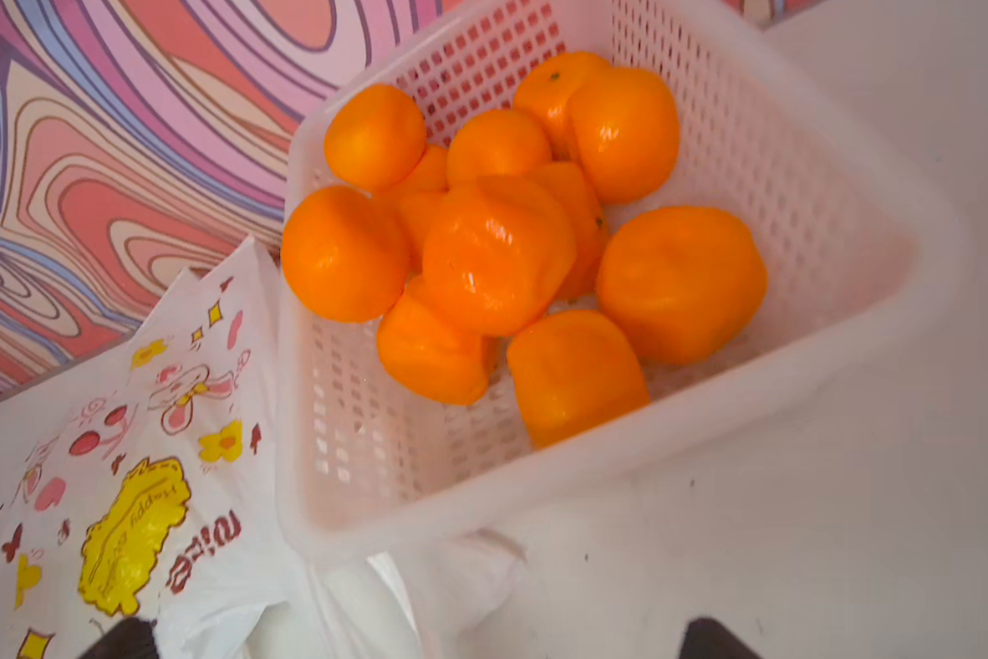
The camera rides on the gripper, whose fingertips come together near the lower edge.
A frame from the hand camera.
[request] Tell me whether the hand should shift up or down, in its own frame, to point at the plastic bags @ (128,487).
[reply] Down
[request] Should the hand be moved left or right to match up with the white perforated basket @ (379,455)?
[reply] Left
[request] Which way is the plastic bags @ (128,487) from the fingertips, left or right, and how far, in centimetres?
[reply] Left by 21.0 centimetres
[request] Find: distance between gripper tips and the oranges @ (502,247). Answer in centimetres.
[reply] 20.0 centimetres
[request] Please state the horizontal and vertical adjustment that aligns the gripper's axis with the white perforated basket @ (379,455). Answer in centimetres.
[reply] Left by 2.2 centimetres and down by 10.4 centimetres
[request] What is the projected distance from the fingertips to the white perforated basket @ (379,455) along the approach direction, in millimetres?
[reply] 180 millimetres
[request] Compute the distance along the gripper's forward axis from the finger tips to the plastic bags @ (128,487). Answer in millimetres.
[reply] 251 millimetres
